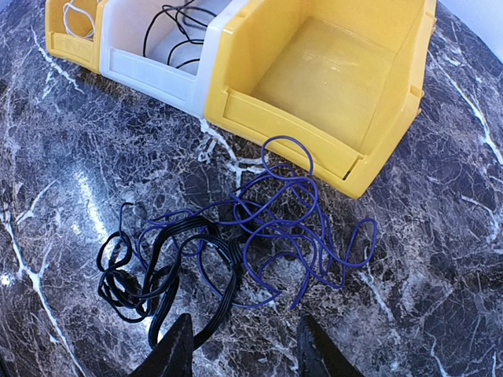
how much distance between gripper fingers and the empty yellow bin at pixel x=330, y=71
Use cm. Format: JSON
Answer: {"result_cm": 21.3}
